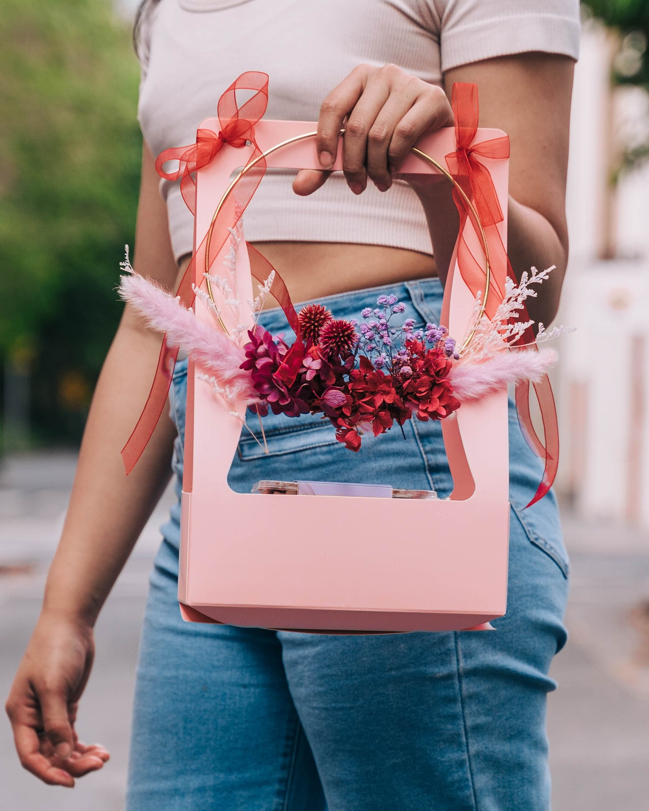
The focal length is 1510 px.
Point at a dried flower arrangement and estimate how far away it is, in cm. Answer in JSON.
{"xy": [346, 356], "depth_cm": 92.6}
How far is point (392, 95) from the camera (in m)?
0.938
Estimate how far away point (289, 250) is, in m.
1.114
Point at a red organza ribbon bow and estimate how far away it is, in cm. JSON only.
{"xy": [498, 261], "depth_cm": 96.5}
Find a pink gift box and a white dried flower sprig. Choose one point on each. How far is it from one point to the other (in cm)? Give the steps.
Pink gift box: at (349, 560), depth: about 92.7 cm
White dried flower sprig: at (506, 319), depth: about 95.2 cm
Gap in the image plane: about 17.9 cm
Depth gap = 95.2 - 92.7 = 2.5 cm
Total distance = sqrt(gap in the image plane^2 + depth gap^2) = sqrt(17.9^2 + 2.5^2) = 18.1 cm
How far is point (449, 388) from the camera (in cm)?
93.4
